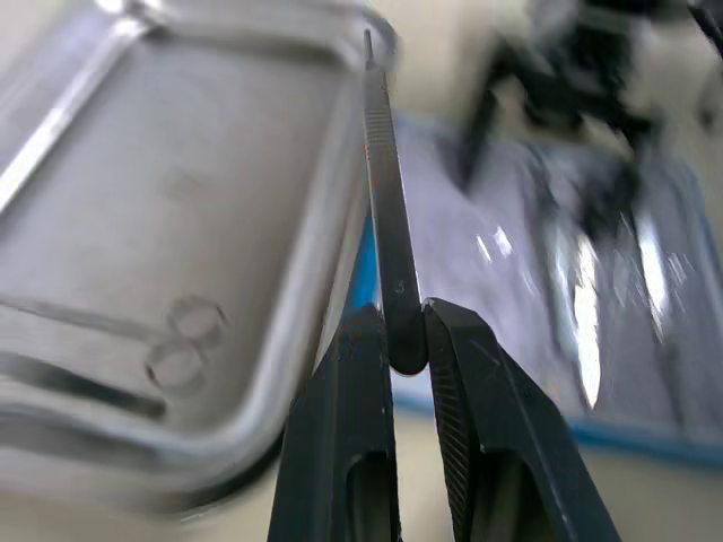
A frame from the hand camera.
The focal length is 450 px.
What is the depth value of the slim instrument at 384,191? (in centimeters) About 11.4 cm
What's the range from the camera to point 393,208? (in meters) About 0.111 m
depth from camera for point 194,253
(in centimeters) About 23.5 cm
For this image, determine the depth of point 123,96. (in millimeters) About 296 mm
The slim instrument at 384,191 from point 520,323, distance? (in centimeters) About 12.5 cm
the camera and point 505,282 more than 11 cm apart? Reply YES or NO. YES
